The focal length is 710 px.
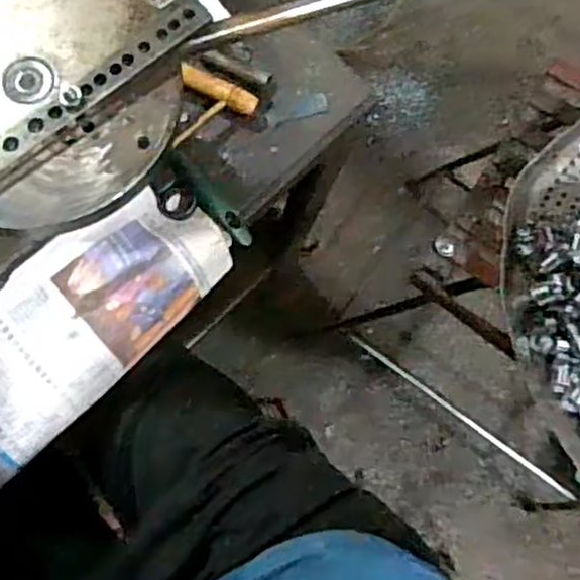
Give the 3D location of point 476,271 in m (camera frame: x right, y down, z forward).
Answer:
(0.164, -0.021, 0.661)

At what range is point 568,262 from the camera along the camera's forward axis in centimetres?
62.2

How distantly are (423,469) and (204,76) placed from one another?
2.952 feet

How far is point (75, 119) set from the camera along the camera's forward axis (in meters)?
0.41

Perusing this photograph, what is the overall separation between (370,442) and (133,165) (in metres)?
0.94

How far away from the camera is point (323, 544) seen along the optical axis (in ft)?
1.73

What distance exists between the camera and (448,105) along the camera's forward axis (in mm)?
1370

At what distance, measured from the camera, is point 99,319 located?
0.52 meters

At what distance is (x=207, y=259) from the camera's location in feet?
1.80

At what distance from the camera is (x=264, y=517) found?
53.5 centimetres

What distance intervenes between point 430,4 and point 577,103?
2.433 ft

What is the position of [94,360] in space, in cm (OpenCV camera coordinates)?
(-14.9, 5.1, 52.9)

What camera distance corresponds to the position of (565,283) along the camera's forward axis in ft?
2.04

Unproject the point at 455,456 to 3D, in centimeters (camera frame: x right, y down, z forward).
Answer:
(27.1, 27.1, 127.9)

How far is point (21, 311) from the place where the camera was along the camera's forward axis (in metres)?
0.50
